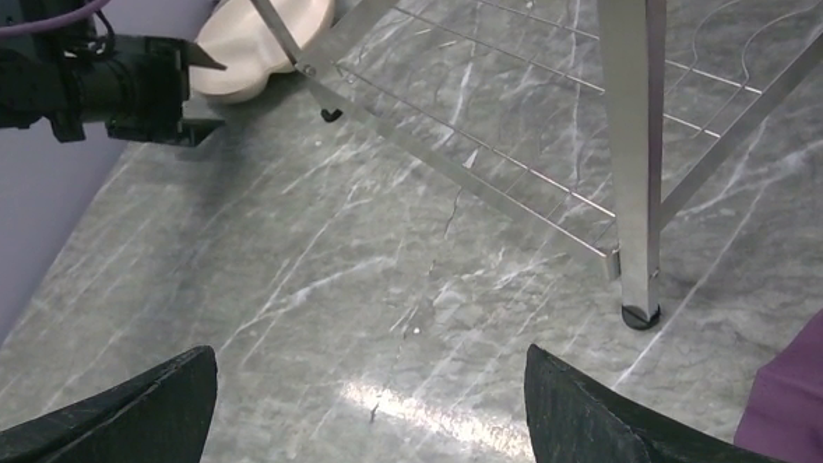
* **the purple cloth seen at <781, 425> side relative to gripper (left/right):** right
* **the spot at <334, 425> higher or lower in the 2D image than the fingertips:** lower
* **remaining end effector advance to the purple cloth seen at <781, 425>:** 2.1 in
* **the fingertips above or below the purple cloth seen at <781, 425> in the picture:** above
